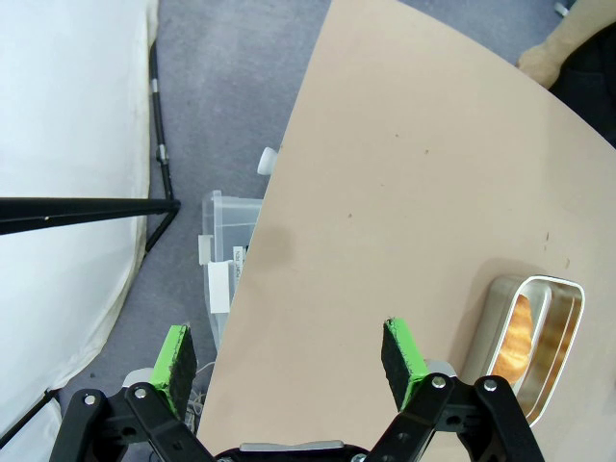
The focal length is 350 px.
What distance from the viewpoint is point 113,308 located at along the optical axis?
3.618 feet

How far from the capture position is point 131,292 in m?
1.13

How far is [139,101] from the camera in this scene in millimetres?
1011

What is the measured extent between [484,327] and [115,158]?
1008 mm

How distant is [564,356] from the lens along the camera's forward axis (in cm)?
30.2

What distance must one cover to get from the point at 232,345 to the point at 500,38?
164.2 centimetres

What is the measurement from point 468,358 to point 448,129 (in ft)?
0.79

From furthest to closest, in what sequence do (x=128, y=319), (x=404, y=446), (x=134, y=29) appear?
(x=128, y=319), (x=134, y=29), (x=404, y=446)

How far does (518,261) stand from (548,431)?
0.32 metres

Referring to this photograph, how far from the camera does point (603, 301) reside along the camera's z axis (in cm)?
37.5

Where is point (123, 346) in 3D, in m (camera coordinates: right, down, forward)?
(-0.696, 0.420, 1.148)

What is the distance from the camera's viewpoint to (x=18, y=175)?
0.52 meters

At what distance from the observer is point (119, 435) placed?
0.274ft

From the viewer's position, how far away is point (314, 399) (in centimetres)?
31.9

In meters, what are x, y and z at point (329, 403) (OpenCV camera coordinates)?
(0.022, 0.168, 0.322)

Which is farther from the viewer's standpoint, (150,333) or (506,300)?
(150,333)

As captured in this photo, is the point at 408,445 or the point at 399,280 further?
the point at 399,280

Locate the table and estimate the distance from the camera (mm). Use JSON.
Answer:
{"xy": [404, 173], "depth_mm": 306}
